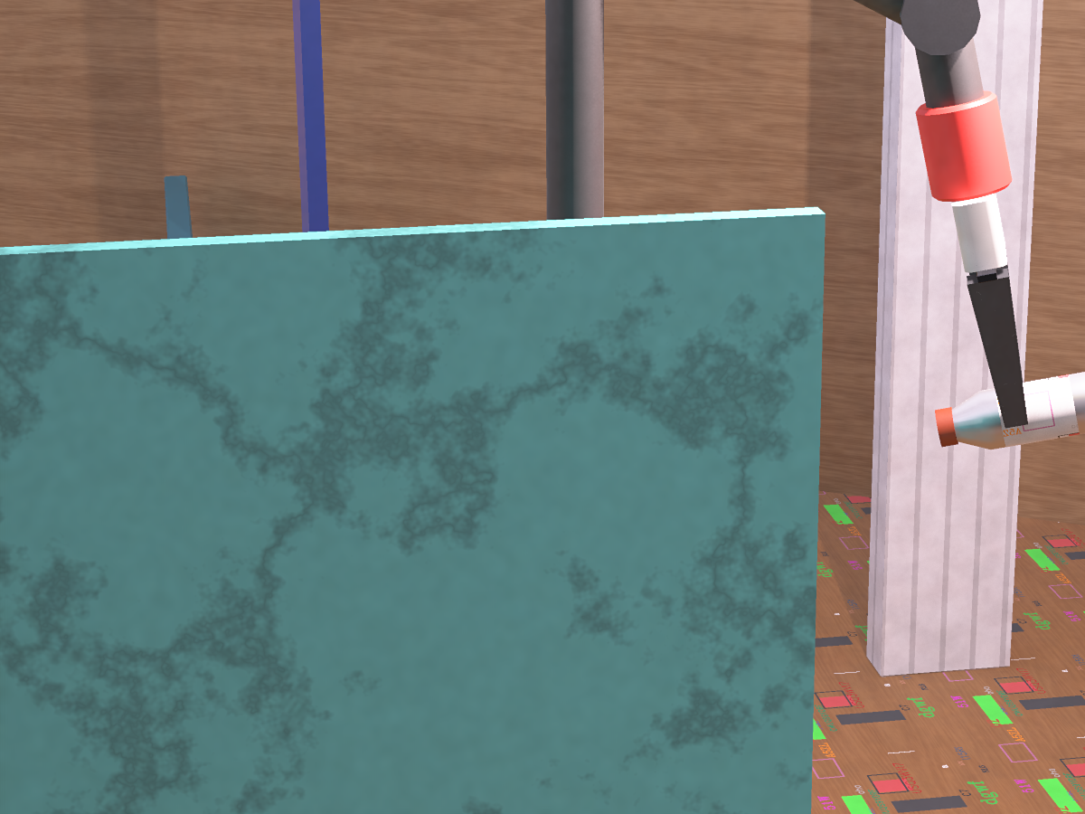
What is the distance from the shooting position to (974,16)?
5.939ft

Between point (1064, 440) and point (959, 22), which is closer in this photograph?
point (959, 22)

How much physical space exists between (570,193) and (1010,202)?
216.1 centimetres

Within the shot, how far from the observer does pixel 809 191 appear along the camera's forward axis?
483.4 cm

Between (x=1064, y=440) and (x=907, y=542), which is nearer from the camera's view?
(x=907, y=542)

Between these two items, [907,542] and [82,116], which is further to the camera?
[82,116]

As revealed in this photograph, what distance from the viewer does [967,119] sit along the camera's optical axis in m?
1.83

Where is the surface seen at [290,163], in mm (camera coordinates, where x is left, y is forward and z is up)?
(544, 5293, 526)

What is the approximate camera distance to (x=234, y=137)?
5331mm

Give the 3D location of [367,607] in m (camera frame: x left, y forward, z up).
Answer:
(0.118, 1.656, -0.135)

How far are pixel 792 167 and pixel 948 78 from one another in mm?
3015

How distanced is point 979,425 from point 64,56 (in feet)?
12.76

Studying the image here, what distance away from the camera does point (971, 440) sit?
6.301ft

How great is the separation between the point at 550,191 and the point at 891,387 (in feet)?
7.09

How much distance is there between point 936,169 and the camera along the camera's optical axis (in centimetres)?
185.7

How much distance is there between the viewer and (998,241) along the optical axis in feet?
6.05

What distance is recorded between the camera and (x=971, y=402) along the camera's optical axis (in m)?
1.92

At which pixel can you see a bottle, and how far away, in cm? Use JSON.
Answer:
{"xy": [1043, 411], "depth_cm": 189.6}
